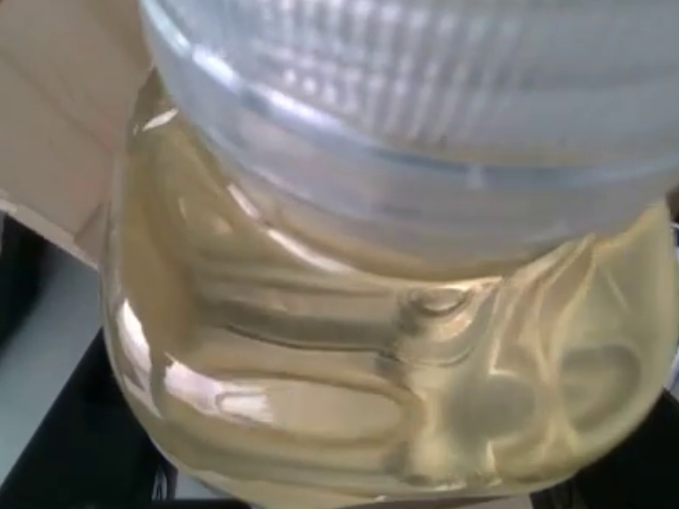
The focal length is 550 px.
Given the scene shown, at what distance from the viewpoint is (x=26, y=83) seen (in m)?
0.601

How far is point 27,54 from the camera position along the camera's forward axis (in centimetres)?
59.1

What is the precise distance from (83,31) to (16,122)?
0.133 meters

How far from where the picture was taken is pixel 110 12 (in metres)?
0.640

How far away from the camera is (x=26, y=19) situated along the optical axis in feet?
1.887

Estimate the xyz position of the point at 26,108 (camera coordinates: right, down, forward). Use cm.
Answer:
(-36.5, -17.1, 61.1)

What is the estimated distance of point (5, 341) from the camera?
5.227 ft

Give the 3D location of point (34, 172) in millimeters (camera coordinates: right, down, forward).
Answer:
(-376, -102, 647)

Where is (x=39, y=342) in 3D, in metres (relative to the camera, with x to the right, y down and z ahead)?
(-0.888, 0.262, 1.548)

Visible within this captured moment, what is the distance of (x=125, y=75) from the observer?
68.6cm

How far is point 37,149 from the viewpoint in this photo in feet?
2.095

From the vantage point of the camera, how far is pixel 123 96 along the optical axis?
0.694 m

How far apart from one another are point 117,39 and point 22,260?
1157mm

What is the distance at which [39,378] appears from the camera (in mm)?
1483
